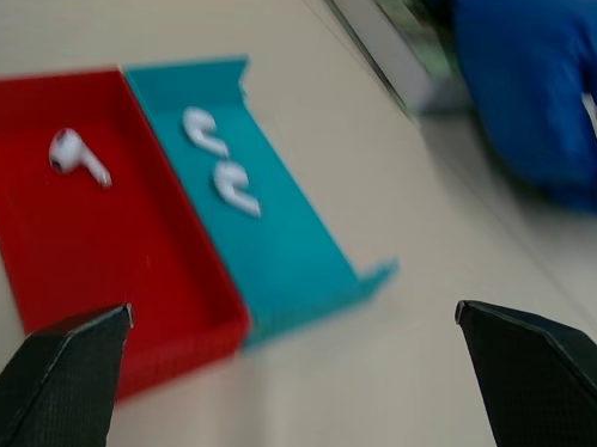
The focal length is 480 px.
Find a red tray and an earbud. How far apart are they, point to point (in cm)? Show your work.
Red tray: at (85, 246), depth ≈ 21.6 cm
Earbud: at (199, 123), depth ≈ 26.9 cm
Difference across the image ≈ 8.6 cm
Depth difference = 26.9 - 21.6 = 5.3 cm
Straight-line distance = √(difference across the image² + depth difference²) = √(8.6² + 5.3²) = 10.1 cm
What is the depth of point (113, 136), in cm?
25.5
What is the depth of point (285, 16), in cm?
38.2
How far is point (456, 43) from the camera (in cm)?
34.2
